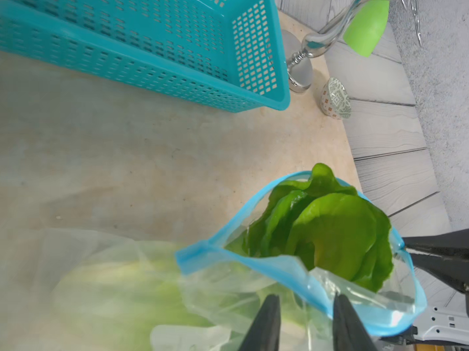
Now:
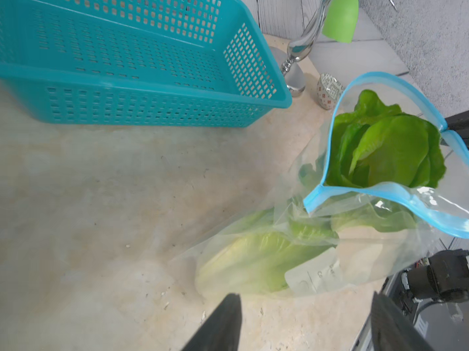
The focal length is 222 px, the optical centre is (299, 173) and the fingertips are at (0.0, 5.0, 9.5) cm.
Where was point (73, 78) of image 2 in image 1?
[25, 14]
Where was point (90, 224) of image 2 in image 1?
[16, 182]
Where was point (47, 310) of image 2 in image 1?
out of view
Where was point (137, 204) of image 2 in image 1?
[83, 172]
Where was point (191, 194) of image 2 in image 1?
[152, 173]
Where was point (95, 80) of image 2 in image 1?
[54, 23]
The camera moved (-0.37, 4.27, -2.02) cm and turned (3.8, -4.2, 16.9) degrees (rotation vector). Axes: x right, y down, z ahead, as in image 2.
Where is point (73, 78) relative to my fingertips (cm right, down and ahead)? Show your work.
Same point in image 1: (25, 14)
Lens distortion: small
Without the rotation = (25, 14) rotated by (-3.8, 4.2, -16.9) degrees = (42, 120)
Shift in y = 120 − 78 = 42 px
Pixels from centre = 120 − 173 = -53 px
Depth = (focal length × move down − pixels from centre × move ahead) ÷ shift = (222 × 4.27 − (-53) × (-2.02)) ÷ 42 = (947.94 − 107.06) ÷ 42 = 840.88 ÷ 42 = 20.0 cm
Right of the camera ≈ -20.4 cm
Down from the camera ≈ -8.1 cm
From the fingertips = (right, down, depth) − fingertips = (-20.4, -8.1, 20.0) − (0.0, 5.0, 9.5) = (-20.4, -13.1, 10.5) cm
If I closed now, would that point be between the fingertips? no
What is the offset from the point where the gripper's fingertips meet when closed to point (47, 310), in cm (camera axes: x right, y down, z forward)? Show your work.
Same point in image 1: out of view, so can't triangulate
Estimated depth ≈ 19.2 cm
Right of the camera ≈ -21.9 cm
Down from the camera ≈ 11.0 cm
From the fingertips = (right, down, depth) − fingertips = (-21.9, 11.0, 19.2) − (0.0, 5.0, 9.5) = (-21.9, 6.0, 9.7) cm
If I closed now, would that point be between the fingertips? no
